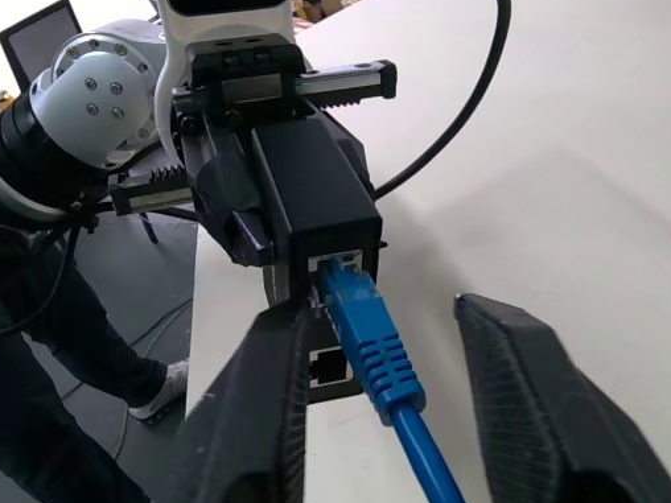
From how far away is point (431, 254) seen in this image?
277 millimetres

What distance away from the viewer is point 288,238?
0.375 feet

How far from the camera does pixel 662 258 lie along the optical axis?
223mm

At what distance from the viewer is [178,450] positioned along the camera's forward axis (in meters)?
0.060

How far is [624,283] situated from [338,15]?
1.774 ft

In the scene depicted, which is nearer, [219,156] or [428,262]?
[219,156]

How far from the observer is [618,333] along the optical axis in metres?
0.206

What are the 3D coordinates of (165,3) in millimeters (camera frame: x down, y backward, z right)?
(-79, -165, -54)

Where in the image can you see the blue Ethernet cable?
(377, 350)

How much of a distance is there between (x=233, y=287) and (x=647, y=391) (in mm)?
221

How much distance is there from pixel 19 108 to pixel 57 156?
3.0 cm

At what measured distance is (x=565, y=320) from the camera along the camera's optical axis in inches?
8.63

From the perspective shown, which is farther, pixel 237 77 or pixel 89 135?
pixel 89 135

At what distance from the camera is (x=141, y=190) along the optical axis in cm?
21.0

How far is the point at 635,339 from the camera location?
20.2cm

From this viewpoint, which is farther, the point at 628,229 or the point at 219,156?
the point at 628,229

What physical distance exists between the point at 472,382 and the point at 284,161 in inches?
2.80

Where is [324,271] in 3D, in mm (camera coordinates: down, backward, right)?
(5, -119, -3)
